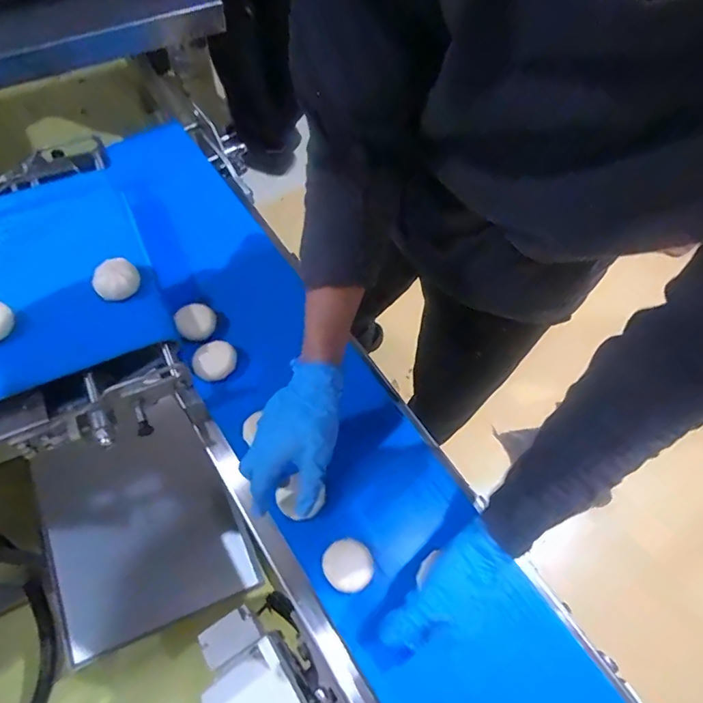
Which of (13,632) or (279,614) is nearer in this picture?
(279,614)

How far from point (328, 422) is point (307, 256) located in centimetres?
15.8

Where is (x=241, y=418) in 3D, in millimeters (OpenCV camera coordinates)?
(-138, 83, 621)

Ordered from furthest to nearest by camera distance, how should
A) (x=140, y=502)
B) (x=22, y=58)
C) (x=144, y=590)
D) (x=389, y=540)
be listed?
1. (x=140, y=502)
2. (x=144, y=590)
3. (x=22, y=58)
4. (x=389, y=540)

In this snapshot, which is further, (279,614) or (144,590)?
(144,590)

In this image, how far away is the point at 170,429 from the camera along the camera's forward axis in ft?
4.103

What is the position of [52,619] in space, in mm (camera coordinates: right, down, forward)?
(-628, 562, 1044)

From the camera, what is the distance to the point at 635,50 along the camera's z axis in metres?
0.221

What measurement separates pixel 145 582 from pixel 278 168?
1304mm

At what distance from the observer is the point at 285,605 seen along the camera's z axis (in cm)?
86.1

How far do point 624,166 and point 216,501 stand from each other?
1124 millimetres

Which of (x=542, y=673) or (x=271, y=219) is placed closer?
(x=542, y=673)

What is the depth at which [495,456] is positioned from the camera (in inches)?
52.26

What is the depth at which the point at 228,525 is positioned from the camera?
1174 mm

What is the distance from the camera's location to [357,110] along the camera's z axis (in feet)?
1.218

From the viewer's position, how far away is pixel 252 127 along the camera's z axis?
4.976 ft

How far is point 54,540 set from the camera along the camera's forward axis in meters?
0.980

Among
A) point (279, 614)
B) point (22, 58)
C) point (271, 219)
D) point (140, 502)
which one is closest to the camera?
point (22, 58)

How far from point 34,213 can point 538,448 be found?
67.7 centimetres

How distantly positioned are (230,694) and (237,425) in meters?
0.300

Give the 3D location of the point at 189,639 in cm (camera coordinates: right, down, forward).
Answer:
(-36.1, 64.1, 110.8)

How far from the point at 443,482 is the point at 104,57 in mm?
778

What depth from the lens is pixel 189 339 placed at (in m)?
0.634
